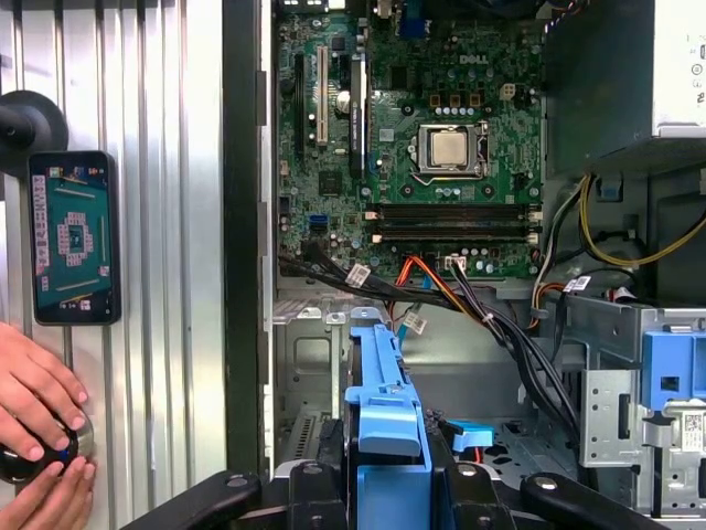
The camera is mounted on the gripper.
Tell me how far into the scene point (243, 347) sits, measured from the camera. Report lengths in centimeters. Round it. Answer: 25 cm
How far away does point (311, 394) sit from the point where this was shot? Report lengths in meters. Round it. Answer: 0.43 m
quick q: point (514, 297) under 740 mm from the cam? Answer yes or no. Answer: Yes
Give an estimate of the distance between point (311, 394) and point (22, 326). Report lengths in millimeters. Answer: 293 mm
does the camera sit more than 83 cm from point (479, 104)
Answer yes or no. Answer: No
